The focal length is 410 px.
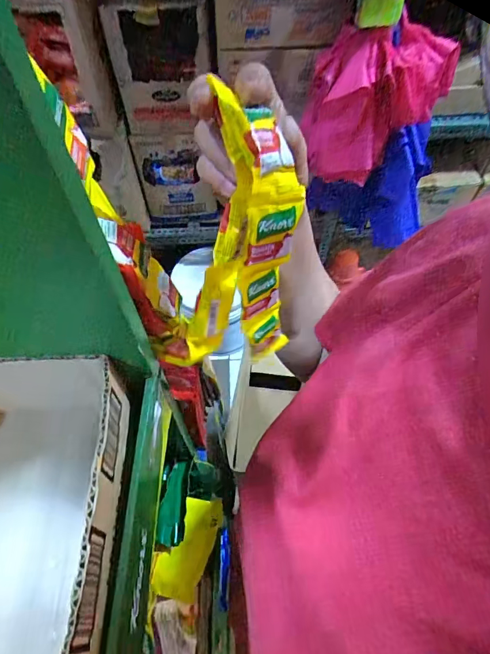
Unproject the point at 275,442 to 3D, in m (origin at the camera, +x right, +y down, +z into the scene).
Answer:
(0.023, 0.089, 0.313)

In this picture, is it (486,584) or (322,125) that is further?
(322,125)

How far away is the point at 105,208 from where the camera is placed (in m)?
0.260

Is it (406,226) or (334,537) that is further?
(406,226)

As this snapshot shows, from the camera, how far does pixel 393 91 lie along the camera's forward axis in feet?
2.577

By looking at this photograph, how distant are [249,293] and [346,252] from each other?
107.4cm

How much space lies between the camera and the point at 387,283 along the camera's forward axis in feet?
0.963

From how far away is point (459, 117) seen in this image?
101.1 centimetres

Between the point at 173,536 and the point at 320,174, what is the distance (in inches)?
32.36

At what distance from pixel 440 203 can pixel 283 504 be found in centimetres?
117.3

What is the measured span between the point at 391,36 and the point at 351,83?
9.8cm

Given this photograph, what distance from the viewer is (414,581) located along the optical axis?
19.8 cm

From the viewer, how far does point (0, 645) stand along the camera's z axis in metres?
0.230

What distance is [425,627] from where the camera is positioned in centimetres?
18.6

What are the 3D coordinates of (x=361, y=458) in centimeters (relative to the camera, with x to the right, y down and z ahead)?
(7.0, 7.9, 24.6)

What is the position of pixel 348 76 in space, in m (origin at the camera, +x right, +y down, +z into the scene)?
(0.203, -0.490, 0.814)

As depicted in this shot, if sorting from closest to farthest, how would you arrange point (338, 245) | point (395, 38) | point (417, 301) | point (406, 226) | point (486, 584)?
point (486, 584)
point (417, 301)
point (395, 38)
point (406, 226)
point (338, 245)

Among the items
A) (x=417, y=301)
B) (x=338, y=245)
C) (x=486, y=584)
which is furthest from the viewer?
(x=338, y=245)

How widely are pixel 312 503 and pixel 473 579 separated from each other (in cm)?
9.5

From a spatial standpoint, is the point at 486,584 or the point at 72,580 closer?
the point at 486,584

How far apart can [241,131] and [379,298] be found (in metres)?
0.148

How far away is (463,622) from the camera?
177 millimetres

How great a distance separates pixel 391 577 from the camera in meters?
0.206
